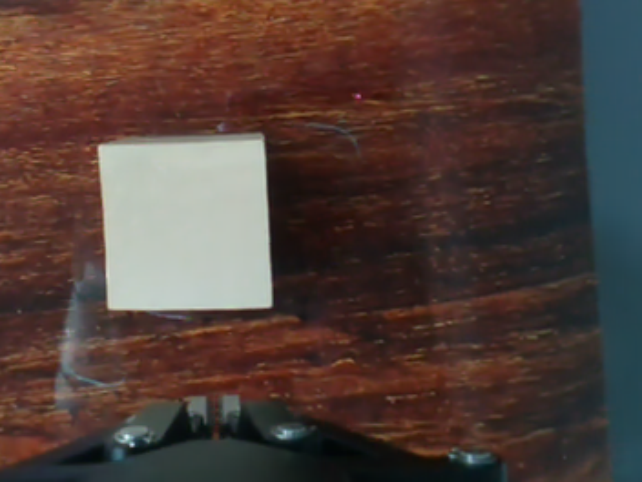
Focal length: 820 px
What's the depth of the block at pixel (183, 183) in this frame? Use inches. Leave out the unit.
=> 11.2
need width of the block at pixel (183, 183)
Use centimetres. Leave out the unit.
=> 5.7
